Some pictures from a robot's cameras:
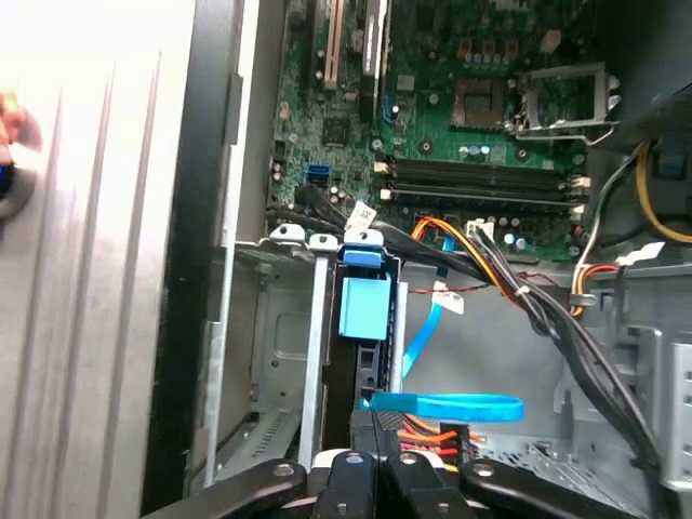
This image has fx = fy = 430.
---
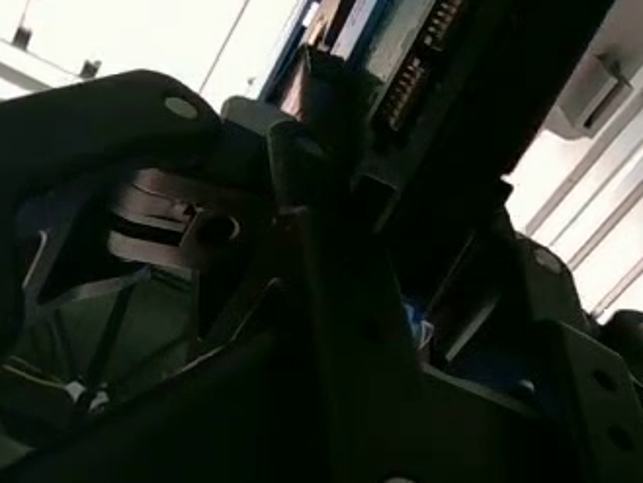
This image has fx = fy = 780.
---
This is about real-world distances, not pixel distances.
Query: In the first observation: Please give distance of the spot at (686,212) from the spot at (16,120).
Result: 54.6 cm.
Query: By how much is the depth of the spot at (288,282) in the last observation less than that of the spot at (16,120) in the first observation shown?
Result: 26.1 cm.
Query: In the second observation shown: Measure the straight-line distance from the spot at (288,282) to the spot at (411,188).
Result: 3.0 cm.
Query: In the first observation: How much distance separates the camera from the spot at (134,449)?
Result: 34.7 cm.
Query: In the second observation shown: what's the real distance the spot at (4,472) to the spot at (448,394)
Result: 4.5 cm.
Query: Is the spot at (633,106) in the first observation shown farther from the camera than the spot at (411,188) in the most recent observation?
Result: Yes.
